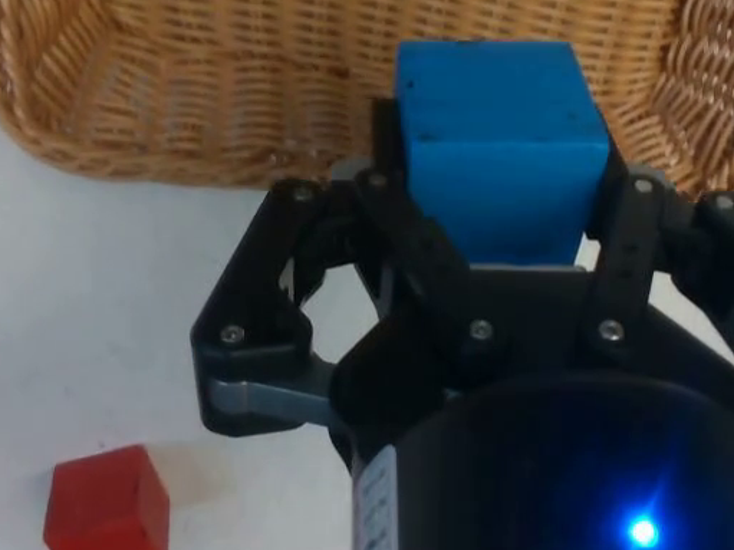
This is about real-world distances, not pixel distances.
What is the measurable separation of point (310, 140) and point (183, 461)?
0.784ft

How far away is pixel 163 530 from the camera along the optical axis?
0.484 metres

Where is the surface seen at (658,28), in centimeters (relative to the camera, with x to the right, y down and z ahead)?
(12.3, -10.4, 36.8)

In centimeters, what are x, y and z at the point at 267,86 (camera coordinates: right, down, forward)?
(-3.9, -7.4, 34.4)

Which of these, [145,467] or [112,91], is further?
[145,467]

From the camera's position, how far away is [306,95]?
346 mm

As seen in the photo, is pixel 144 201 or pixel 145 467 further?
pixel 145 467

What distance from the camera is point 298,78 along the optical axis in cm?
34.8

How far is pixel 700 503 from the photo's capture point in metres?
0.107

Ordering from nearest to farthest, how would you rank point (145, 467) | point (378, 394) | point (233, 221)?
point (378, 394) → point (233, 221) → point (145, 467)

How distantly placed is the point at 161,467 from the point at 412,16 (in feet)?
0.957

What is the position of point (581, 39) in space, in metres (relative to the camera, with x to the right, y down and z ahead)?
(0.090, -0.099, 0.365)

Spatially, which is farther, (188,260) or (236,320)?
(188,260)

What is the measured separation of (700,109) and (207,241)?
0.226 metres

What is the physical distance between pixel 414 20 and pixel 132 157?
0.406 ft

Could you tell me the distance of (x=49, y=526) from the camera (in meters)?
0.448

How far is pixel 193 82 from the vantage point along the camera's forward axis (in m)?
0.339

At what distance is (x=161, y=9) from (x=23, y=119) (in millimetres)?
70

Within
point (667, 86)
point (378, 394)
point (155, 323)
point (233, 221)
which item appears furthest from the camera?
point (155, 323)

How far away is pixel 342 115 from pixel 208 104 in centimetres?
5.2

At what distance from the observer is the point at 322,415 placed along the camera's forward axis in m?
0.152

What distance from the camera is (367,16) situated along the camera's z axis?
1.138 feet

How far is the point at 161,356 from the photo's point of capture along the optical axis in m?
0.451
